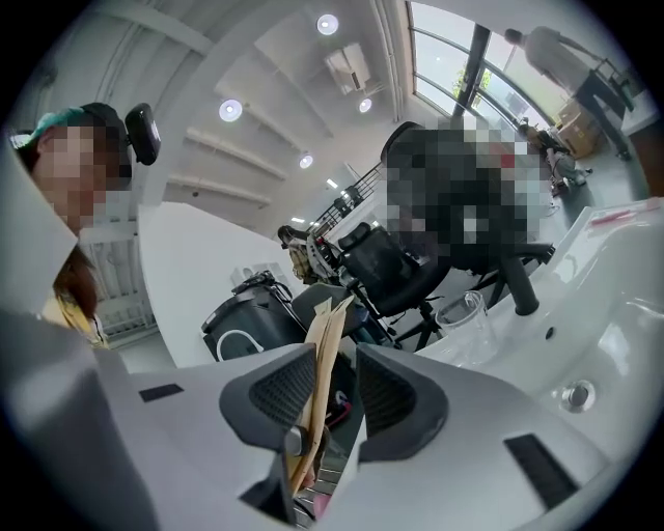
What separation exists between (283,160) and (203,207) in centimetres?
325.2

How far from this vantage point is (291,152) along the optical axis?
4.79 meters

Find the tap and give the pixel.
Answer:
(519, 286)

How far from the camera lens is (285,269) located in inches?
135.35

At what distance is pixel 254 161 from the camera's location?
4.24 metres

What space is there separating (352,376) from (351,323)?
0.47 m

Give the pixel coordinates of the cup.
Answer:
[466, 317]

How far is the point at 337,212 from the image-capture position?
231.48 inches

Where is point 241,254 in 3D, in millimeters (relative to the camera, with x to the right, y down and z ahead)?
(-1702, -221, 2645)

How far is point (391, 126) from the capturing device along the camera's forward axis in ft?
14.57

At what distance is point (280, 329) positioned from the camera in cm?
93.0

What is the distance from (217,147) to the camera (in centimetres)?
314.9

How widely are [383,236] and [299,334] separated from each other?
1033 millimetres

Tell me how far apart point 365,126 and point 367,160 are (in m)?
1.30

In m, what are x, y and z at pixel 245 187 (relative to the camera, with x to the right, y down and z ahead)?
(-3.187, -2.876, 4.881)

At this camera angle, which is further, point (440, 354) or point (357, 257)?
point (357, 257)

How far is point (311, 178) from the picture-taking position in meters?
5.62

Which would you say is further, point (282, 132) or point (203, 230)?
point (282, 132)

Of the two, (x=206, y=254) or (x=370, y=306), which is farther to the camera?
(x=206, y=254)
